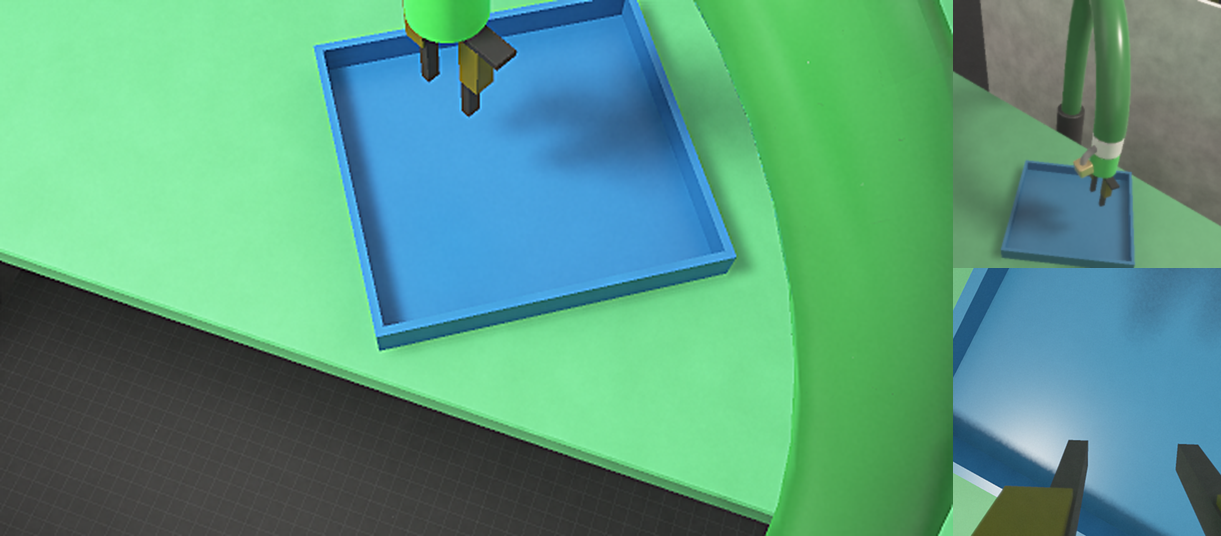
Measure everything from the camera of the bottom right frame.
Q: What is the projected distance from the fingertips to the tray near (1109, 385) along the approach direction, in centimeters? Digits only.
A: 9.3
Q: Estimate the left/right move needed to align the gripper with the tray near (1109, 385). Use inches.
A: 0.4 left
